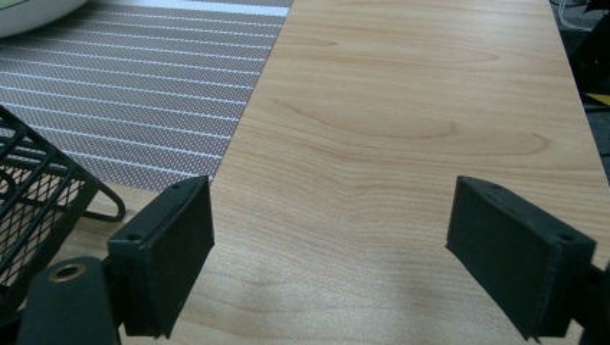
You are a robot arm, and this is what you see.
> Identify whichever of point (127, 173) and point (482, 305) lies farther from the camera. Answer in a sentence.
Out of point (127, 173) and point (482, 305), the one further from the camera is point (127, 173).
> Give the pixel coordinates of the grey striped placemat.
(144, 86)
> Point (566, 318) and point (452, 164): which of them is farther from the lens? Answer in a sentence.
Of the pair point (566, 318) and point (452, 164), the one farther out is point (452, 164).
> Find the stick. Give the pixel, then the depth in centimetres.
I can't see the stick here.
